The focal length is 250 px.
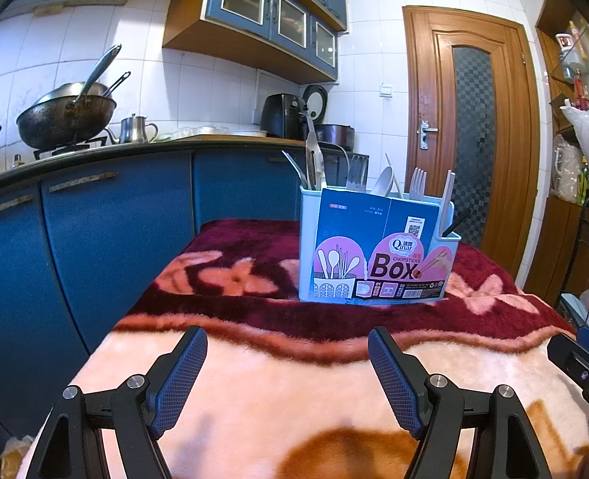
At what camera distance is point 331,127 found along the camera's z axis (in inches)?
54.40

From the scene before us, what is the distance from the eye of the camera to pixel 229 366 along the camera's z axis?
0.170 metres

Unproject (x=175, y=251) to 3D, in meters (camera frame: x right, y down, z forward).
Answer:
(-0.302, 0.026, 0.596)

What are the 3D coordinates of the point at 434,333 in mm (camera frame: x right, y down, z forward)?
(136, 88, 207)

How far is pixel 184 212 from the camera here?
597 millimetres

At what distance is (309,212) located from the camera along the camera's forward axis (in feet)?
0.794

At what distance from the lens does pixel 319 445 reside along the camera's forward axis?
0.363 ft

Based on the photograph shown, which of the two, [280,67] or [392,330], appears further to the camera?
[280,67]

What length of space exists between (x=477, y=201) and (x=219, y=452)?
1624 millimetres

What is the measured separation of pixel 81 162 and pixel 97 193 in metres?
0.076

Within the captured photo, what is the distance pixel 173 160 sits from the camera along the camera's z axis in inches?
21.14

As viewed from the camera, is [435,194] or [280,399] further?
[435,194]

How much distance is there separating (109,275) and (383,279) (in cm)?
53.8

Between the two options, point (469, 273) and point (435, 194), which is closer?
point (469, 273)

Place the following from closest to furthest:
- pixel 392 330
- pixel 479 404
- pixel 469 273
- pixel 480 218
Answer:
pixel 479 404 → pixel 392 330 → pixel 469 273 → pixel 480 218

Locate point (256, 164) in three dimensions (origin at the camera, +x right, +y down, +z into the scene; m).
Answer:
(-0.119, -0.240, 0.780)

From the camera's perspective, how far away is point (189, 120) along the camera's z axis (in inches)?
40.83

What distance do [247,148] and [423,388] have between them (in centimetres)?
75.7

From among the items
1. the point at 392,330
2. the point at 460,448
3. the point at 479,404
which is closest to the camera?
the point at 479,404

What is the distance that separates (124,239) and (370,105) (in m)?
1.557

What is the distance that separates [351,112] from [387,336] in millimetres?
1710

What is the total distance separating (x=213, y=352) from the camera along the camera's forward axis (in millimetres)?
182

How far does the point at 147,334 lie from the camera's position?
0.193m
